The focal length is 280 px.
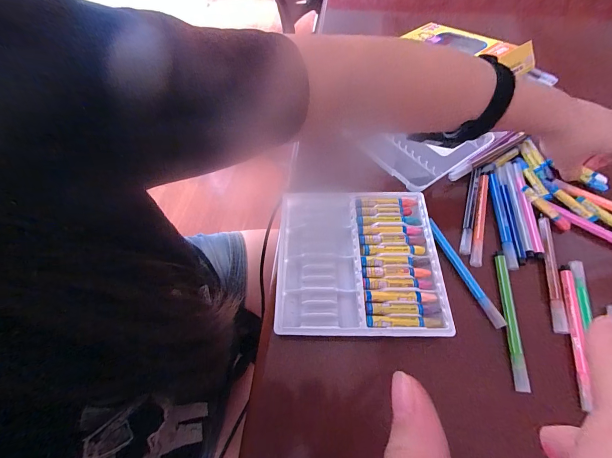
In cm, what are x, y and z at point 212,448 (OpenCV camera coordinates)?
(-12.6, 29.7, 37.8)

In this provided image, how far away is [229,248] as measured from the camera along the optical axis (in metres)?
0.535

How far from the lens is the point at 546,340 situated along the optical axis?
26.3 cm

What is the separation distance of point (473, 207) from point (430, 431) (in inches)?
12.31

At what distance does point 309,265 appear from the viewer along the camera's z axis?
11.94 inches

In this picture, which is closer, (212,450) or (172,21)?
(172,21)

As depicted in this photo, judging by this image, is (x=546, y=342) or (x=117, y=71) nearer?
(x=117, y=71)

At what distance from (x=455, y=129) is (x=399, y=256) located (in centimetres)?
14.0

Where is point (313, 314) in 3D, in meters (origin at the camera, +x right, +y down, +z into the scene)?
(0.007, 0.085, 0.279)

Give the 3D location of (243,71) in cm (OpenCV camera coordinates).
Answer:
(-4.7, -11.8, 20.8)

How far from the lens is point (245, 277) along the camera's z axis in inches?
20.15

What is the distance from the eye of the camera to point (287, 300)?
0.294 meters

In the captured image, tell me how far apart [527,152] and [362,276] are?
29.4 centimetres

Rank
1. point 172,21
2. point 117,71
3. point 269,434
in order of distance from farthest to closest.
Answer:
1. point 269,434
2. point 117,71
3. point 172,21

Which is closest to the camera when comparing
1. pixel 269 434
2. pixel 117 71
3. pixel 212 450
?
pixel 117 71

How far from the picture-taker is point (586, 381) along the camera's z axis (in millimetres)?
235

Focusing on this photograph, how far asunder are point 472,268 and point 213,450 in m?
0.406

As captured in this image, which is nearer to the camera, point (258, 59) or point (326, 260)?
point (258, 59)

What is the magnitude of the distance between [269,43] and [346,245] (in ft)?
0.660

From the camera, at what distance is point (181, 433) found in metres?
0.278

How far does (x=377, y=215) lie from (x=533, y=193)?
190 mm

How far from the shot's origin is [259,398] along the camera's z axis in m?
0.275

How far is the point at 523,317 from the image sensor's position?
279 millimetres
